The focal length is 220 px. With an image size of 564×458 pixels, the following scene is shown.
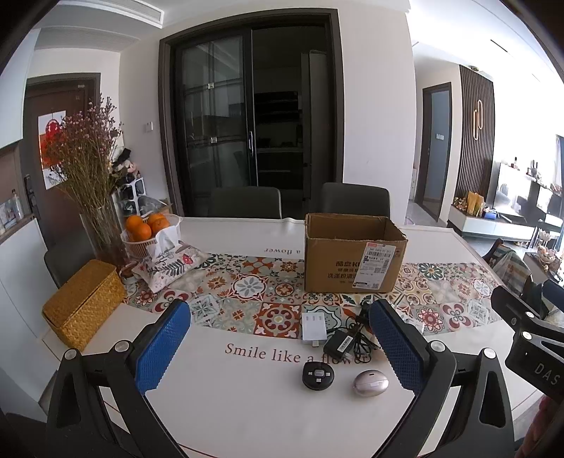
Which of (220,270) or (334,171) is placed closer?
(220,270)

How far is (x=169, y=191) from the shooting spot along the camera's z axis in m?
1.885

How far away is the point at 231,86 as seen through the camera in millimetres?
1464

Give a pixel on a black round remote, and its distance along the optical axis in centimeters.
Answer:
[317, 375], 30.6 centimeters

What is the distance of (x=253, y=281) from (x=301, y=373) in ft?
0.966

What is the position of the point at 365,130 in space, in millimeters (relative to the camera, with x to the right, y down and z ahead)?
(649, -823, 1402)

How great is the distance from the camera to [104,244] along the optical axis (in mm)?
527

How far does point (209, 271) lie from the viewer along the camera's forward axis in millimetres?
620

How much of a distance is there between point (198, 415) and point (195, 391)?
50 mm

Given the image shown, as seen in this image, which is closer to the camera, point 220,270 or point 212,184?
point 220,270

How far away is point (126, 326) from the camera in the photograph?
1.341ft

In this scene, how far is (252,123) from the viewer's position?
1.596 metres

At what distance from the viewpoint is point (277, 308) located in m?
0.491

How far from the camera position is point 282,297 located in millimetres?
521

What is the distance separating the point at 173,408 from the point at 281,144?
368.5cm

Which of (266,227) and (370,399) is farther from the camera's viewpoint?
(266,227)

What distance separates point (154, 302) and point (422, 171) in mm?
4186

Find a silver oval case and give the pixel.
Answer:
(370, 383)

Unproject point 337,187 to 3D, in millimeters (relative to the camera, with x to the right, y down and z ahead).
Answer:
(288, -260, 1039)

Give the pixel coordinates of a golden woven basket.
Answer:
(84,303)
